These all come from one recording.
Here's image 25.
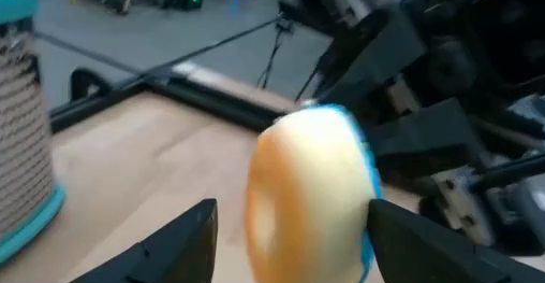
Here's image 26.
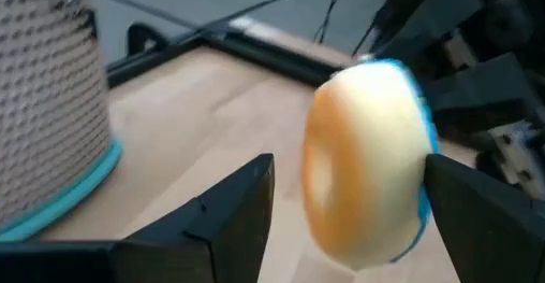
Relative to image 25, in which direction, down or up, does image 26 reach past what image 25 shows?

down

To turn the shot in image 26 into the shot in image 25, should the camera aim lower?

no

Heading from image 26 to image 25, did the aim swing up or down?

up

